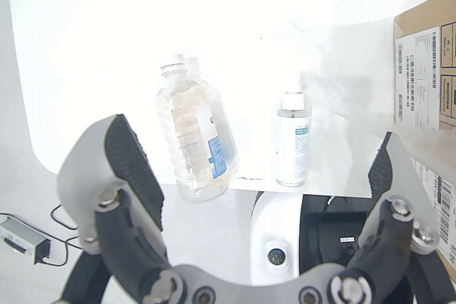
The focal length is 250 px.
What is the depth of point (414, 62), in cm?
23.7
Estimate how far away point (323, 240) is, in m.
0.773
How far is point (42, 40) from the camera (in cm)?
36.2
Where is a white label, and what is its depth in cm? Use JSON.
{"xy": [417, 67], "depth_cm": 23.1}
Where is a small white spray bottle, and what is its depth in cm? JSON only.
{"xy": [293, 117], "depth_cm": 29.9}
